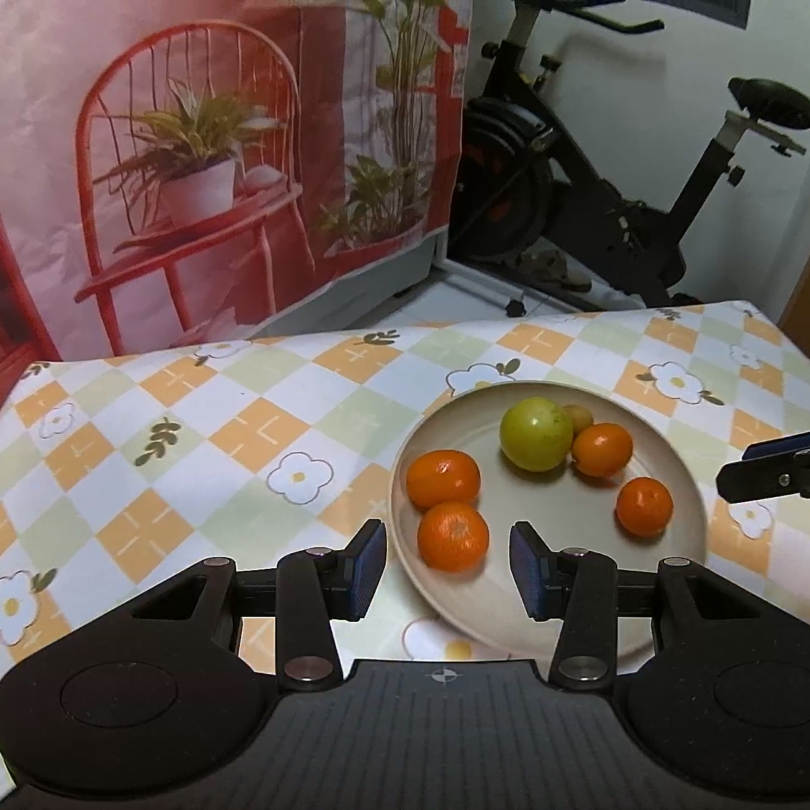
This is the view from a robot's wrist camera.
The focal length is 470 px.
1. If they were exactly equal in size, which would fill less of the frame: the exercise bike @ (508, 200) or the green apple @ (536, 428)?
the exercise bike
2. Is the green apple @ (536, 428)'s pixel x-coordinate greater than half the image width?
yes
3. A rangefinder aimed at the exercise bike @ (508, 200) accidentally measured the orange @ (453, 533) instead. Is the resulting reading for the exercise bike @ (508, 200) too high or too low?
too low
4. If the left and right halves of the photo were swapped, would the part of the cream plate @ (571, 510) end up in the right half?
no
